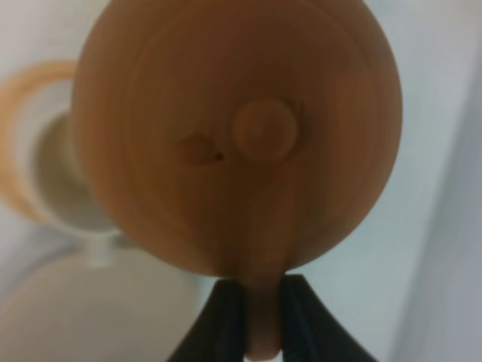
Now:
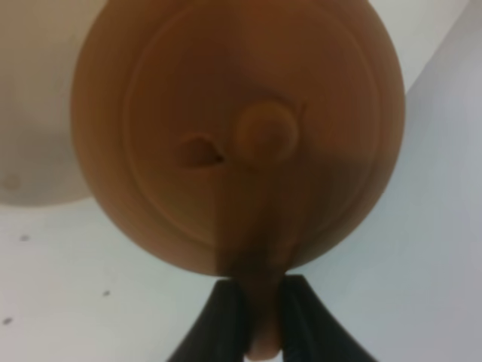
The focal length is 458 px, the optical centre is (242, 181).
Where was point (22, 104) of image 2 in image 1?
[45, 345]
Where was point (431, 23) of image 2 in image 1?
[398, 184]
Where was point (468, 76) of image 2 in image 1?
[462, 214]
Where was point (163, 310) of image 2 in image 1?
out of view
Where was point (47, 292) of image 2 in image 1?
out of view
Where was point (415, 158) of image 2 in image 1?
[441, 298]
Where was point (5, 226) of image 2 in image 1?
out of view
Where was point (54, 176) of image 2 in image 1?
out of view
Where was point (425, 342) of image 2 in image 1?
out of view
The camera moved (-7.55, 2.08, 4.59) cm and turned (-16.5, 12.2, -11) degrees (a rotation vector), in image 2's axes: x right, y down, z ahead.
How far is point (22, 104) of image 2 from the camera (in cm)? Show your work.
Same point in image 1: (45, 345)
Lens distortion: small
Corrected for the turn = (45, 345) rotated by (16.5, -12.2, 11) degrees = (-88, 166)
Shift in x = -88 - 22 = -110 px
Pixels from centre = -88 - 242 = -330 px
Depth = (focal length * move right - pixels from centre * move ahead) / shift = (458 * (-7.55) - (-330) * 4.59) / (-110) = (-3457.9 - (-1514.7)) / (-110) = -1943.2 / (-110) = 17.7 cm
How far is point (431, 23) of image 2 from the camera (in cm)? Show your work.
Same point in image 1: (398, 184)
Lens distortion: small
Corrected for the turn = (398, 184) rotated by (16.5, -12.2, 11) degrees = (307, 73)
Shift in x = 307 - 431 = -124 px
Pixels from centre = 307 - 242 = 65 px
Depth = (focal length * move right - pixels from centre * move ahead) / shift = (458 * (-7.55) - 65 * 4.59) / (-124) = (-3457.9 - 298.35) / (-124) = -3756.25 / (-124) = 30.3 cm
